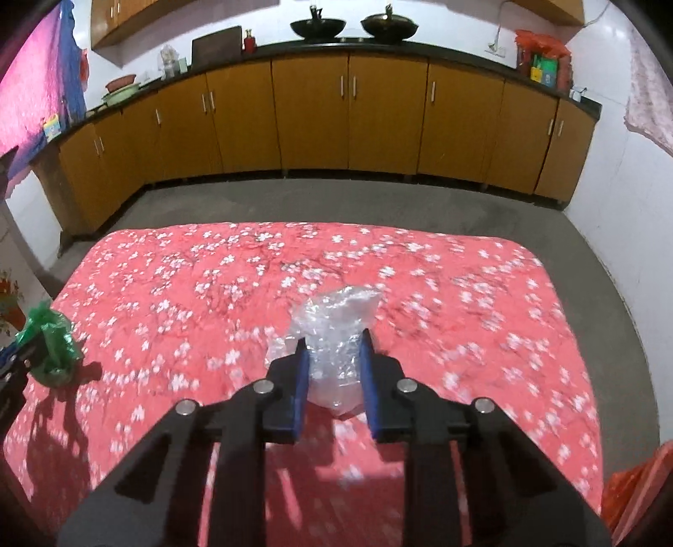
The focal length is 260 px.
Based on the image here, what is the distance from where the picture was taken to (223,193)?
4.374ft

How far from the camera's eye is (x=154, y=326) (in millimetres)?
155

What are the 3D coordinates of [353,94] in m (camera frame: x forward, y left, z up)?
(1.002, -0.091, 0.857)

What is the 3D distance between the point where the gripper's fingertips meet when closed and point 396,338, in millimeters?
41

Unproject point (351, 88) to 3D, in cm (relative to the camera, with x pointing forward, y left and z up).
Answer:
(98.0, -8.1, 87.8)

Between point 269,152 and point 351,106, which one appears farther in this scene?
point 269,152

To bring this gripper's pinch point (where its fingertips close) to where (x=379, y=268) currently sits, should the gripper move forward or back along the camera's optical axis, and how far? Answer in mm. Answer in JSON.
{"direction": "forward", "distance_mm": 61}

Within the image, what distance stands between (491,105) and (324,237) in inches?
52.00

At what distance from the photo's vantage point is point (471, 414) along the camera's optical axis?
6.5cm

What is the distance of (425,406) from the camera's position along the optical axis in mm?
68

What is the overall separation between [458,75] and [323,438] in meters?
1.381

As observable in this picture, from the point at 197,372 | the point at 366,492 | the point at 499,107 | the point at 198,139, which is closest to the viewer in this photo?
the point at 366,492

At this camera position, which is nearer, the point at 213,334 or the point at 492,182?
the point at 213,334

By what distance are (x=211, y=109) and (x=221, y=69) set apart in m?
0.240

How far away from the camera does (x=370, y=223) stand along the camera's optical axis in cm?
107.9

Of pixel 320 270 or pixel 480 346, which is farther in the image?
pixel 320 270

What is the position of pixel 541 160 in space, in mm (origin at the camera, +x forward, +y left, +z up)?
(1019, -1188, 664)

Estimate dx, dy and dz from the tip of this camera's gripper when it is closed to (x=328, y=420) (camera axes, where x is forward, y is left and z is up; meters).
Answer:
(-0.013, 0.004, -0.037)

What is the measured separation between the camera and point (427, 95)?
948mm

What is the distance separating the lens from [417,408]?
0.068 m

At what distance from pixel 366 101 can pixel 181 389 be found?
129.2 centimetres

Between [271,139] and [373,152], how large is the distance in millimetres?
542

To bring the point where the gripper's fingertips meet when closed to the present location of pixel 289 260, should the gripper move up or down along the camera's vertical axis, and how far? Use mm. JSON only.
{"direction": "up", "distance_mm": 48}

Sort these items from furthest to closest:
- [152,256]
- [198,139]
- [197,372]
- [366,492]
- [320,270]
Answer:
[198,139]
[152,256]
[320,270]
[197,372]
[366,492]

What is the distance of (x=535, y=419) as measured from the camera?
0.327ft

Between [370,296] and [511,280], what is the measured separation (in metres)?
0.140

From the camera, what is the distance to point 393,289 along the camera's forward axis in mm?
175
